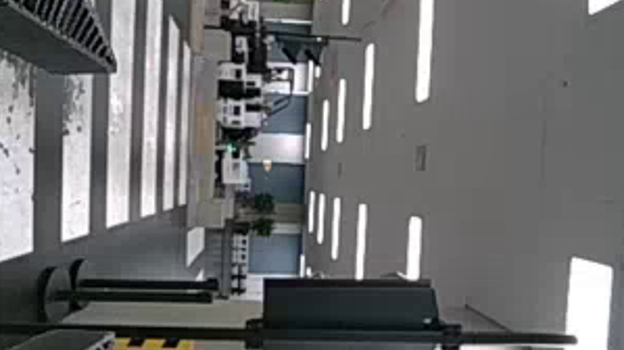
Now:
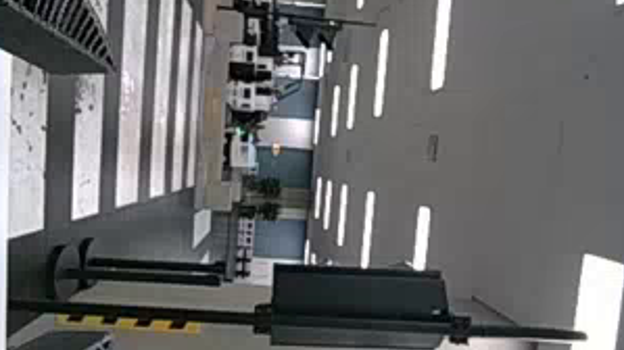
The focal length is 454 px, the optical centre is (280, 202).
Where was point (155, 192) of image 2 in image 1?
[146, 211]
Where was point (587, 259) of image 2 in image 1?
[575, 263]
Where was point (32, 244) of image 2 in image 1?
[21, 267]
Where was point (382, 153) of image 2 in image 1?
[373, 165]
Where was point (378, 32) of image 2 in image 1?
[364, 46]
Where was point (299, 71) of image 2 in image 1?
[288, 87]
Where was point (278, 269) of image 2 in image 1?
[268, 284]
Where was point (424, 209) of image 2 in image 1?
[415, 219]
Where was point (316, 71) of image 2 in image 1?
[304, 87]
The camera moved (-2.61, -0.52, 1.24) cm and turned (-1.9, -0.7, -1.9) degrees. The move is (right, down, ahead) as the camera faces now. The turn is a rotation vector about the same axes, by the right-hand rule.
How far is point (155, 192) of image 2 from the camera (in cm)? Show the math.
Match in image 1: (146, 211)
Lens distortion: small
Without the rotation = (146, 211) rotated by (1.9, 0.7, 1.9) degrees = (152, 192)
Parallax in x = 152 - 155 = -3 px, too small to triangulate
Depth by eye ≈ 440.7 cm
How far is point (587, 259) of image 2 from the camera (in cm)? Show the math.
Match in image 1: (575, 263)
Lens distortion: small
Without the rotation = (575, 263) rotated by (1.9, 0.7, 1.9) degrees = (580, 258)
Parallax in x = 580 - 587 = -7 px, too small to triangulate
Depth by eye ≈ 218.1 cm
